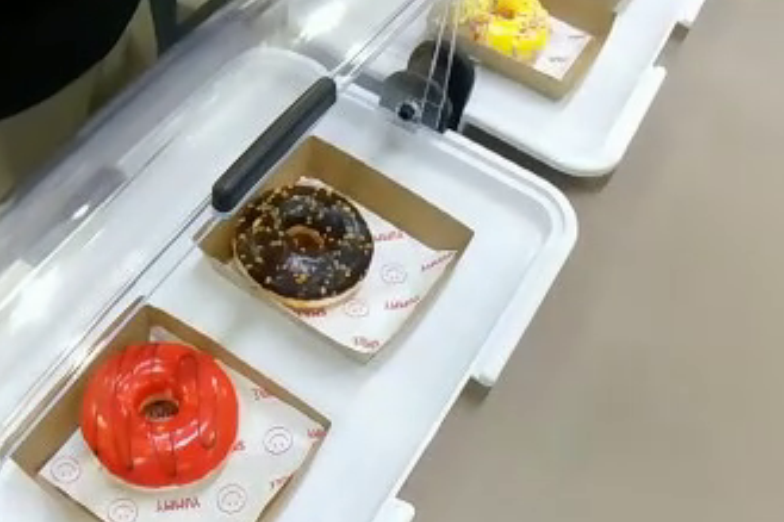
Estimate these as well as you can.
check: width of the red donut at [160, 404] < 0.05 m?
No
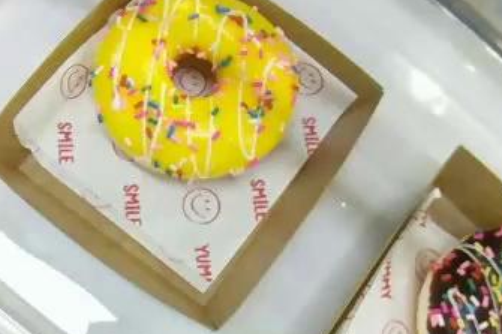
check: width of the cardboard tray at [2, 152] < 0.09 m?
No
